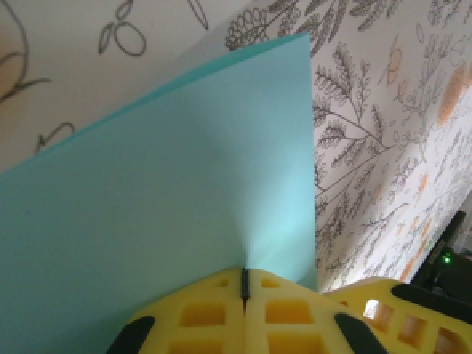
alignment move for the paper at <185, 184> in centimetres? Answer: left 1.4 centimetres, up 4.2 centimetres
